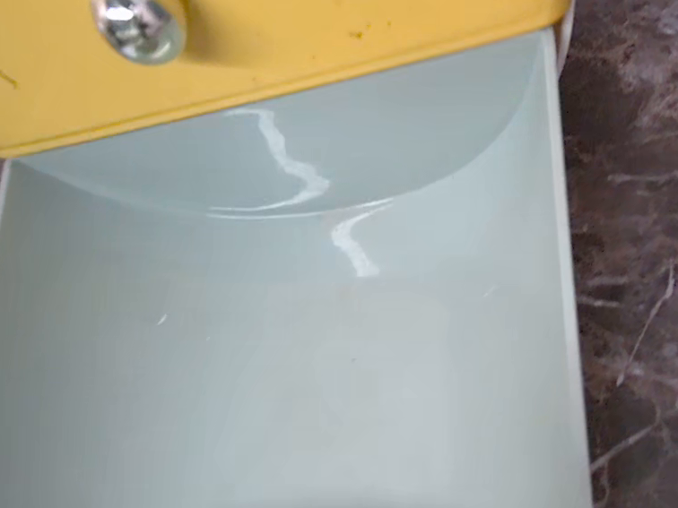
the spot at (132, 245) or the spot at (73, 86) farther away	spot at (132, 245)
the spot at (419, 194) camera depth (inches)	10.6
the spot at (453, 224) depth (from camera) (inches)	10.1
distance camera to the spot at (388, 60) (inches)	8.0
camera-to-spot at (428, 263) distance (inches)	10.3
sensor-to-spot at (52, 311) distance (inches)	10.6
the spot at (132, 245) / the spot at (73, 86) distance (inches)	3.0
